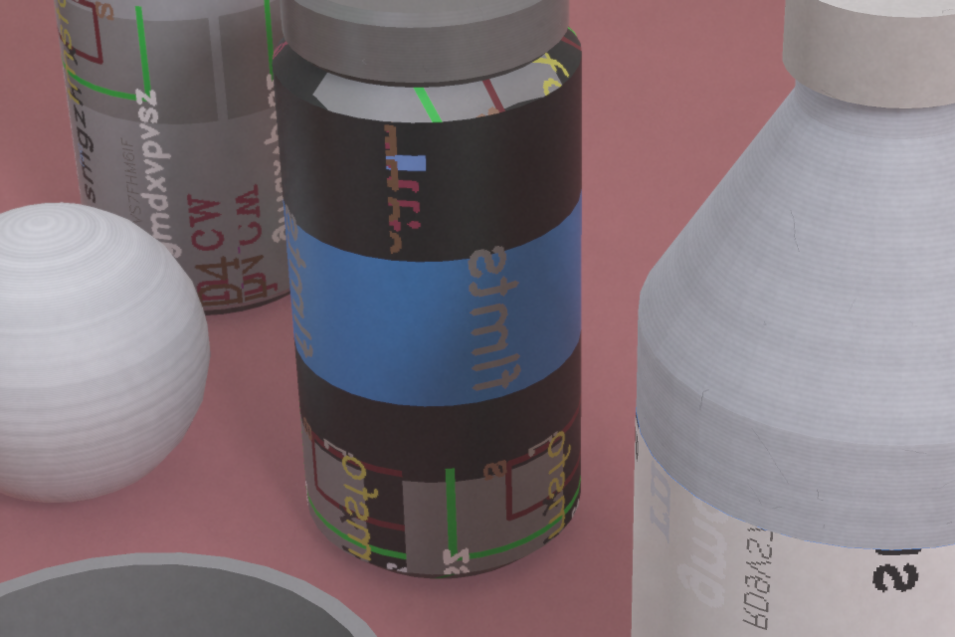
| d(the spot at pixel 343,159, the ball at 92,352) | 0.079m |
| the spot at pixel 143,223 camera depth | 0.542m |
| the ball at 92,352 z distance from camera | 0.451m |
| estimated depth of the spot at pixel 595,374 | 0.530m |
